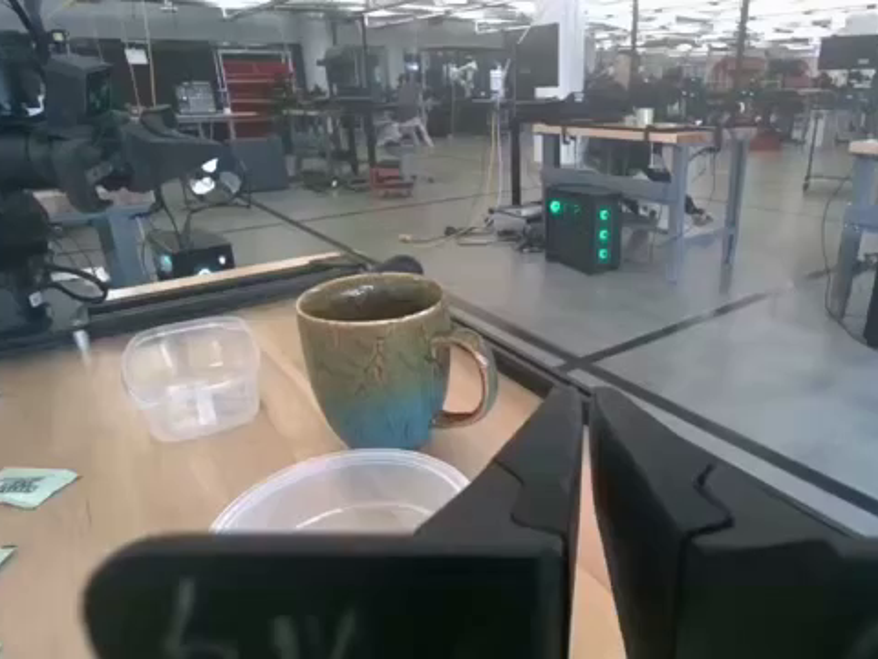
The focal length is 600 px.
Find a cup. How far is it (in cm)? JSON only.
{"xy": [377, 332], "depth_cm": 36.1}
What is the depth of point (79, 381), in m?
0.545
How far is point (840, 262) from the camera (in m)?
3.181
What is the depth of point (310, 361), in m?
0.392
